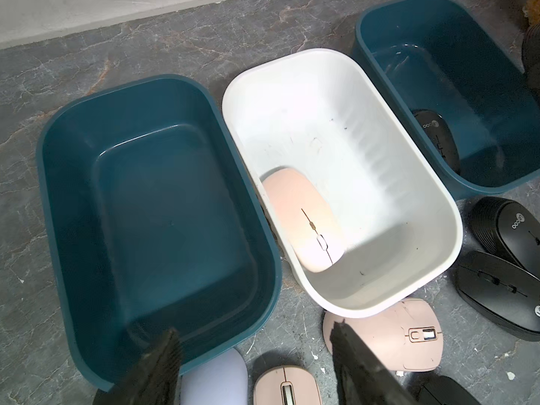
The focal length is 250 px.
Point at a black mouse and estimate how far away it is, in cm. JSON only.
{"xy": [507, 295], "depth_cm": 24.6}
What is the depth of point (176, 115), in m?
0.29
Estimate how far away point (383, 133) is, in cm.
26.7
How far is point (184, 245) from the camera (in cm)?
26.3
